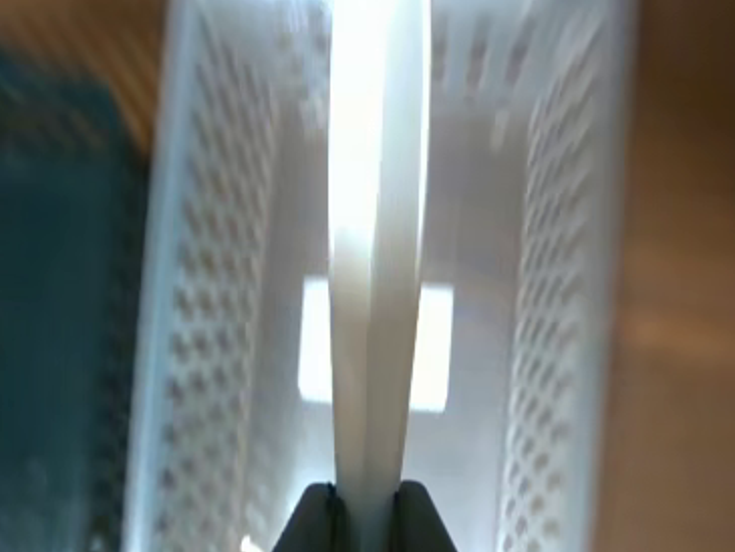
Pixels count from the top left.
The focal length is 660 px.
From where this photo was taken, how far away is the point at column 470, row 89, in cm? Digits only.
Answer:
26.7
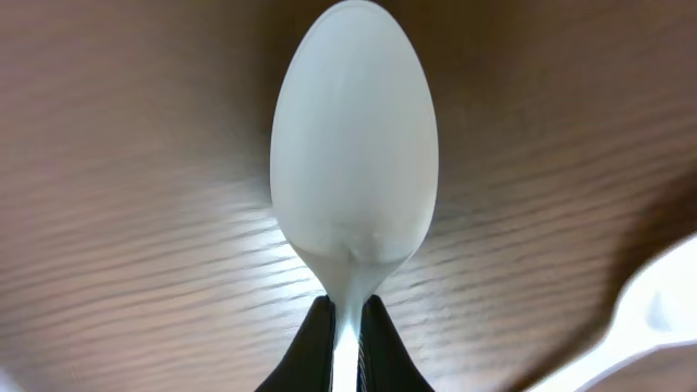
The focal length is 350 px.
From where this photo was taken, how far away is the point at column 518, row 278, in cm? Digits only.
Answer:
10.9
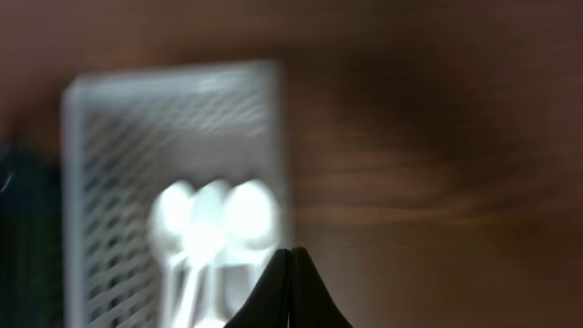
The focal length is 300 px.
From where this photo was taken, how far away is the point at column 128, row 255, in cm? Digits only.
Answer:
23.0
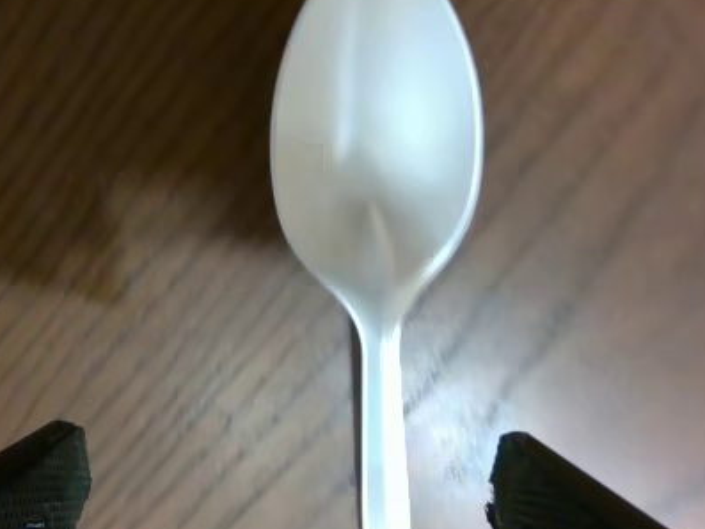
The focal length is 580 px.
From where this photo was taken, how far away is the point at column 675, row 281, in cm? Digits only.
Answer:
13.0
